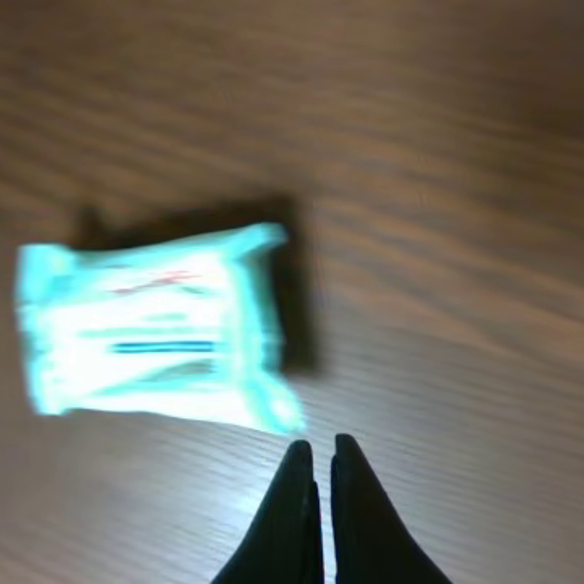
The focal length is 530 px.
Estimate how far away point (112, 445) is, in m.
0.248
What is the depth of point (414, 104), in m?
0.215
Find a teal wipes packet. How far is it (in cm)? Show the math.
Position in the image: (148, 318)
Opposite edges: (149, 246), (164, 415)
Span in pixels = √((164 − 149)² + (415 − 246)²) = 170 px
Physical span ≈ 6.6 cm
Distance from the camera = focal length × physical span ÷ span in pixels = 530 × 6.6 ÷ 170 = 20.6 cm
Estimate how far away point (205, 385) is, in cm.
20.0
